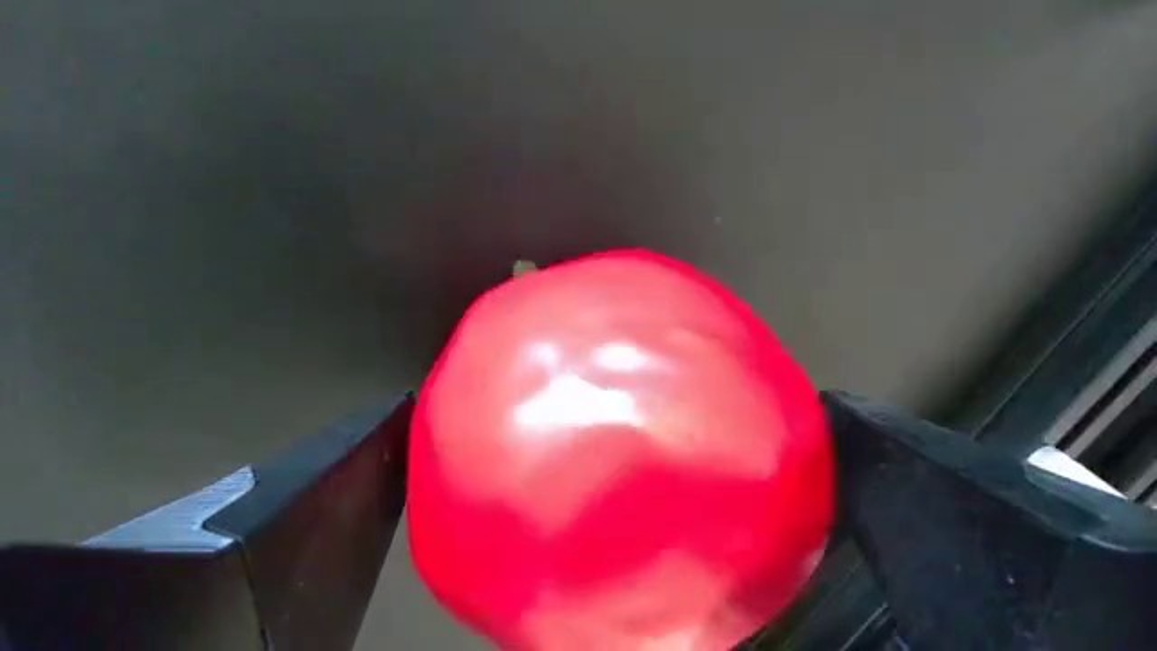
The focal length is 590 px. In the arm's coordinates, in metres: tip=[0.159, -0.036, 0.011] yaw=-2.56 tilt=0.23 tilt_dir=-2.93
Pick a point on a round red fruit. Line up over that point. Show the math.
Round red fruit: pixel (615, 451)
Going straight down, the gripper lands at: (632, 427)
Offset right in the picture ≈ -0.010 m
Offset up in the picture ≈ 0.014 m (measured parallel to the ground, though from here the point appears below the landing spot)
Picture right, in the arm's axes = (cos(yaw), sin(yaw)) = (cos(-2.56), sin(-2.56)) = (-0.836, -0.549)
Picture up, in the arm's axes = (-sin(yaw), cos(yaw)) = (0.549, -0.836)
Move = offset right × picture right + offset up × picture up = -0.010 × (-0.836, -0.549) + 0.014 × (0.549, -0.836) = (0.016, -0.006) m
Target = tip + move = (0.159, -0.036) + (0.016, -0.006) = (0.175, -0.042) m
Distance to move = √(0.016² + (-0.006)²) = 0.017 m
Lined up before the move (within 0.02 m)? 0.017 < 0.02, so yes
